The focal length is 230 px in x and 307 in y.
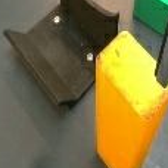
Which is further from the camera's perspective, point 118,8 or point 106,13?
point 118,8

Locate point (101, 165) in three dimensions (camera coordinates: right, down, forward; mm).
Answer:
(21, 74, 284)

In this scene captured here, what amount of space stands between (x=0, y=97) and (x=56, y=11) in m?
0.133

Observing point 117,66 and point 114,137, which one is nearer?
point 117,66

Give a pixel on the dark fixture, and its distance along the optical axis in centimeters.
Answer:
(64,46), 34.5 centimeters

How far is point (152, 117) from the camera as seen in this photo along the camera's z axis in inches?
5.71

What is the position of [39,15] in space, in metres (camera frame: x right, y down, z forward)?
(-0.074, -0.085, 0.379)

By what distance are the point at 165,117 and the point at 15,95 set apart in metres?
0.205

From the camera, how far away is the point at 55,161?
28.9 centimetres

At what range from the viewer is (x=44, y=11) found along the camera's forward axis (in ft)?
1.255

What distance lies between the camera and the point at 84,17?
33.5 cm

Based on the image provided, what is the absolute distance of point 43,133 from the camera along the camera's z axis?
30.3 centimetres

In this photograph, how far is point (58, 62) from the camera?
0.335 meters

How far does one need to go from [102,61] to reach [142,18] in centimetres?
22.3

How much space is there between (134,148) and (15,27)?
26.5cm

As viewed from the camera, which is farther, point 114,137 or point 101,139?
point 101,139

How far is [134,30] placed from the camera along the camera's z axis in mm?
358

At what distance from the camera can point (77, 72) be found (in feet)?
1.073

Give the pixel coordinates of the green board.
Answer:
[165,9]
